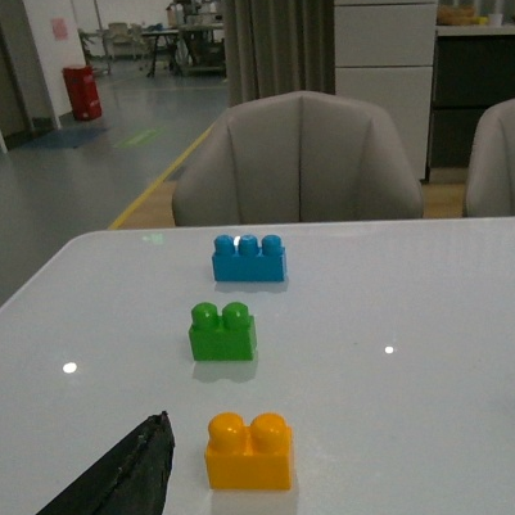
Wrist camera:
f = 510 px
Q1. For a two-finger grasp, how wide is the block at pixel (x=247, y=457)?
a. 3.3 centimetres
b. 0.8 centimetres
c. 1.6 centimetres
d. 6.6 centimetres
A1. d

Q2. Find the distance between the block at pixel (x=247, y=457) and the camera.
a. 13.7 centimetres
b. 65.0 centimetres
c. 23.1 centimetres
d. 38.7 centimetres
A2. d

